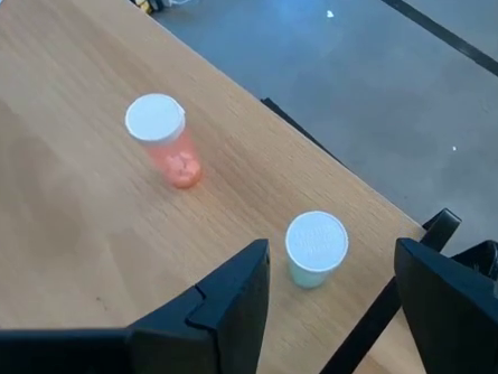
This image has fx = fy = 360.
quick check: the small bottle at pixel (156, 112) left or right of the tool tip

left

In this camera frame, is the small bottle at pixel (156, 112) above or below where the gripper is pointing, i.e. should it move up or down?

up

